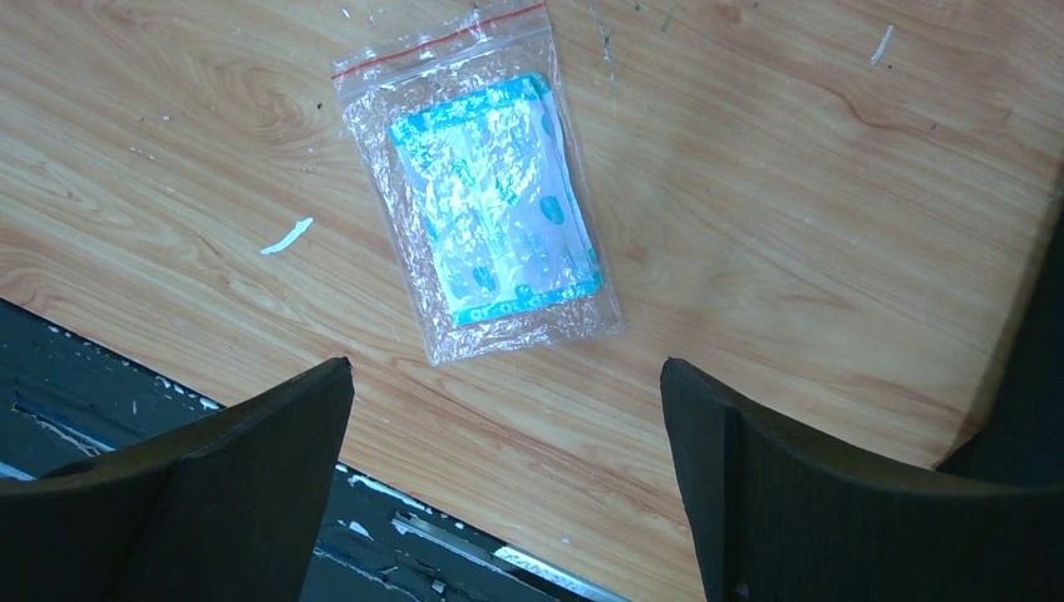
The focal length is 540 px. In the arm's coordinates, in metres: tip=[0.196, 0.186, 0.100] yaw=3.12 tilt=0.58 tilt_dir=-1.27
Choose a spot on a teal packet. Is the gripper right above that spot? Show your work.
Teal packet: pixel (456, 118)
Where the gripper would land: (552, 286)
Offset right in the picture ≈ -0.038 m
Offset up in the picture ≈ 0.066 m
Picture right, in the arm's axes = (cos(yaw), sin(yaw)) = (cos(3.12), sin(3.12)) = (-1.000, 0.022)
Picture up, in the arm's axes = (-sin(yaw), cos(yaw)) = (-0.022, -1.000)
Move = offset right × picture right + offset up × picture up = -0.038 × (-1.000, 0.022) + 0.066 × (-0.022, -1.000) = (0.037, -0.067) m
New position = tip + move = (0.196, 0.186) + (0.037, -0.067) = (0.233, 0.119) m
Length of the move = √(0.037² + (-0.067)²) = 0.077 m
Lined up (within 0.02 m)? 0.077 ≥ 0.02, so no
